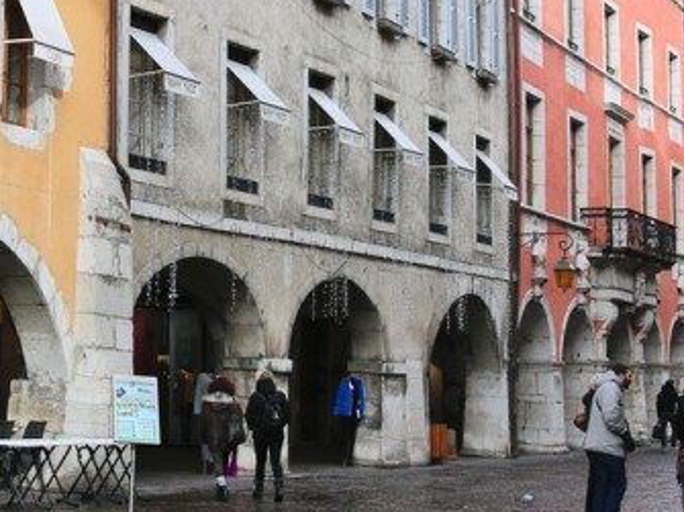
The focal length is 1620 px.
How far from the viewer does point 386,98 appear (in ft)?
86.4

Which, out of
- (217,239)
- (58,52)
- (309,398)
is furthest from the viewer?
(309,398)

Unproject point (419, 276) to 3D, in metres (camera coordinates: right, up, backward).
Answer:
(1.26, -0.33, -26.82)

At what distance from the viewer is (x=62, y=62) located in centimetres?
1773

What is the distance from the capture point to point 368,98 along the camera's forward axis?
25.7 m

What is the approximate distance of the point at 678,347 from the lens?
4187 centimetres

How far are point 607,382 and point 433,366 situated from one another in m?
18.1

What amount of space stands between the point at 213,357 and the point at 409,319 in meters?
3.35

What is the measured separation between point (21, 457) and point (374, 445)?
9.77m

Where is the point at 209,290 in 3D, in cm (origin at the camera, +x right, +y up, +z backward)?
(-186, -49, -2268)

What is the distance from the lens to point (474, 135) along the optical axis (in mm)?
29634

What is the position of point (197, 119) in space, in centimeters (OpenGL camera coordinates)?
(-188, 178, -2097)

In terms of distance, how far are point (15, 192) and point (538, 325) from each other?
54.6ft

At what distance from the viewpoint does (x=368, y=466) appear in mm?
25264

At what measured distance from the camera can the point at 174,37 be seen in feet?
67.6

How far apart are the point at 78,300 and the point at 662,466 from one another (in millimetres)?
14548

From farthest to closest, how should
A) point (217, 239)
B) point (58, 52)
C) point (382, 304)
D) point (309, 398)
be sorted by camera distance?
1. point (309, 398)
2. point (382, 304)
3. point (217, 239)
4. point (58, 52)

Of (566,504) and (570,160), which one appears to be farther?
(570,160)

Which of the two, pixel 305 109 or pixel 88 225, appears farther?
pixel 305 109

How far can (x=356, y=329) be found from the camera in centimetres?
2576

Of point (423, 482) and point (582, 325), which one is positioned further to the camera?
point (582, 325)

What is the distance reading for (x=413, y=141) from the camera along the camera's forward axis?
26.8 metres

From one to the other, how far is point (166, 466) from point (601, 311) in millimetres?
13621
